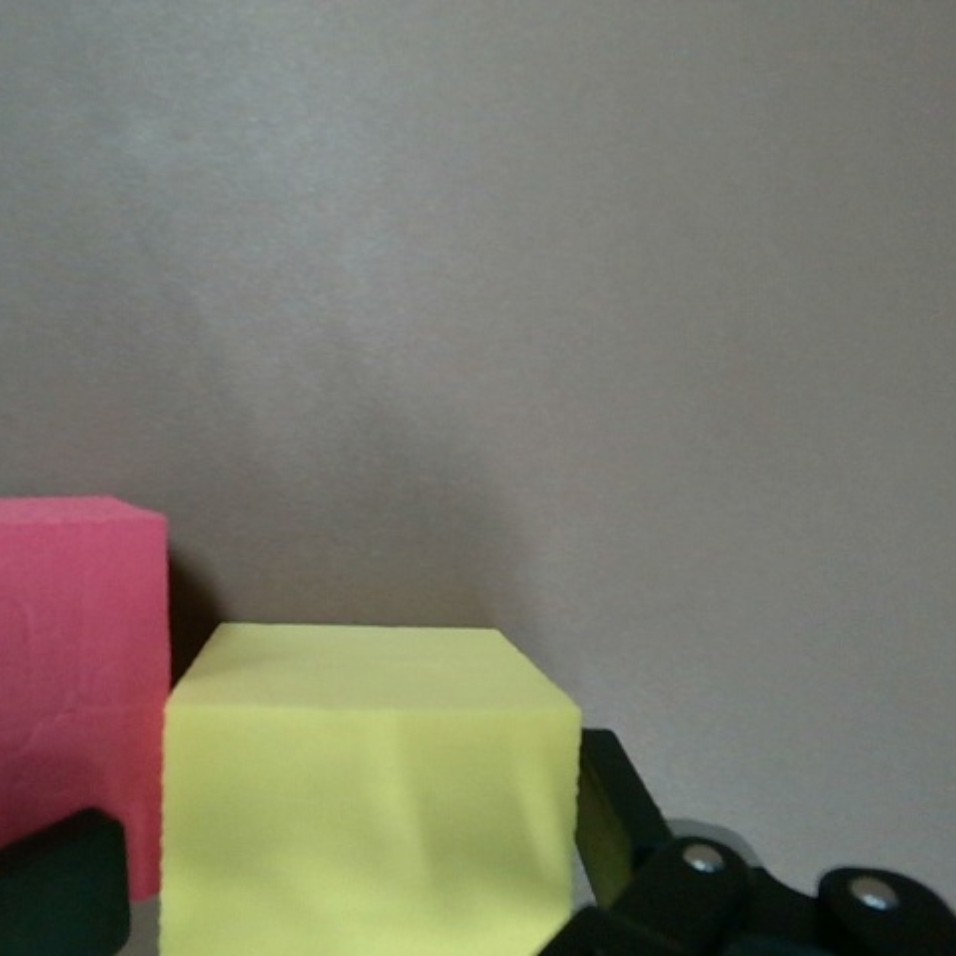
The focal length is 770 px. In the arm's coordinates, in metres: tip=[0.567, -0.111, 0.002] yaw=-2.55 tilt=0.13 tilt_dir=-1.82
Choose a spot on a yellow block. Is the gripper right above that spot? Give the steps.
Yellow block: pixel (371, 787)
Going straight down, the gripper lands at: (346, 778)
Gap right in the image ≈ 0.003 m
Gap up in the image ≈ 0.017 m
Image right, in the arm's axes = (cos(yaw), sin(yaw)) = (cos(-2.55), sin(-2.55)) = (-0.830, -0.558)
Image up, in the arm's axes = (-sin(yaw), cos(yaw)) = (0.558, -0.830)
Move = gap right · image right + gap up · image up = 0.003 · (-0.830, -0.558) + 0.017 · (0.558, -0.830) = (0.007, -0.016) m
Target = tip + move = (0.567, -0.111) + (0.007, -0.016) = (0.574, -0.127) m
Distance to move = √(0.007² + (-0.016)²) = 0.017 m
Lined up (within 0.02 m)? 0.017 < 0.02, so yes
